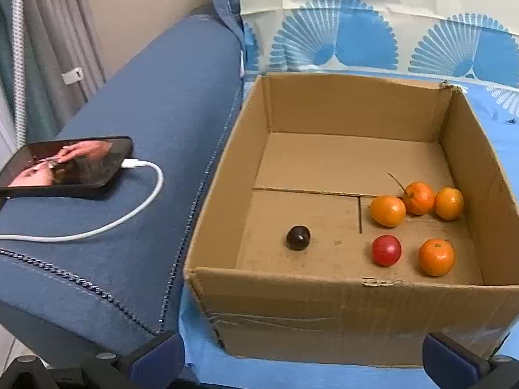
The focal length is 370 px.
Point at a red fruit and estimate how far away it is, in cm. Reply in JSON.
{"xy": [387, 250], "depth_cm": 36.7}
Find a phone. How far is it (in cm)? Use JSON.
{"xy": [65, 167], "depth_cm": 28.9}
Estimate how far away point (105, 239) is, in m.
0.27
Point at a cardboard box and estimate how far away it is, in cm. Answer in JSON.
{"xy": [365, 311], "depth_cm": 27.2}
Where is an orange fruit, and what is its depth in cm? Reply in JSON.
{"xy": [436, 257], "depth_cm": 35.0}
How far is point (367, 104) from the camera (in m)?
0.49
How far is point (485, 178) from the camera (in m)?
0.36
